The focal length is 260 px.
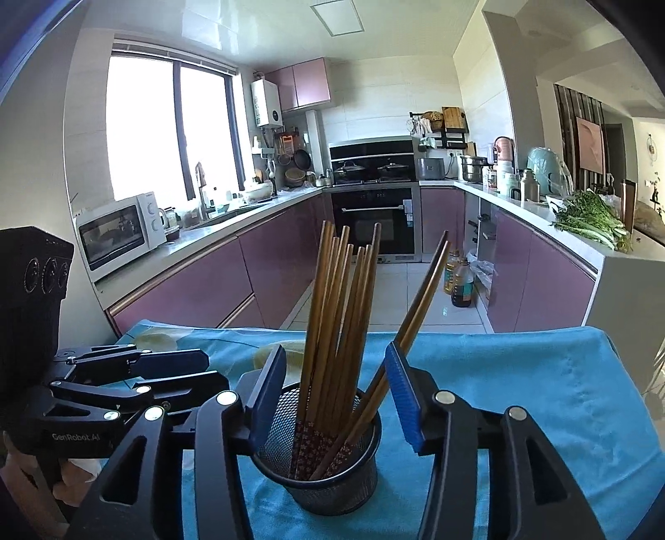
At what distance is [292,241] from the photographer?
1.757 metres

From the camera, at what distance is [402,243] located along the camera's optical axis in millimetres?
2351

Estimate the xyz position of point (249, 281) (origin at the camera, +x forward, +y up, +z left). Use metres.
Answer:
(1.228, 0.031, 0.423)

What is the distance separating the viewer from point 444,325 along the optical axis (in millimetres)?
1503

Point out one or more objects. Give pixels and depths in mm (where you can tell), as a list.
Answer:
- cup (324, 478)
- microwave (121, 233): 680 mm
- tablecloth (540, 395): 205 mm

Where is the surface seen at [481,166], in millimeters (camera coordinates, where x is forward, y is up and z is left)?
(1567, 930, -1135)

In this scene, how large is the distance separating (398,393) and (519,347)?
289 mm

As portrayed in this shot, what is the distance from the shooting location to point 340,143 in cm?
243.7

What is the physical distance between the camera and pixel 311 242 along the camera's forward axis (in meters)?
2.151

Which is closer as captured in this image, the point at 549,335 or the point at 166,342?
the point at 549,335

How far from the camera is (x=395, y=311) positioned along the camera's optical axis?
5.685ft

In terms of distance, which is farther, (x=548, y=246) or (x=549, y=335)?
(x=548, y=246)

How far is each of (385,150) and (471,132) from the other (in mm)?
960

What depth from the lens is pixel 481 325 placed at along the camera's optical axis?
142.7 cm

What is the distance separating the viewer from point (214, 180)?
1845 mm

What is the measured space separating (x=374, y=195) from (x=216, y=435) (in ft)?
7.735

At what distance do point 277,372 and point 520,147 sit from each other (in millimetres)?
1865
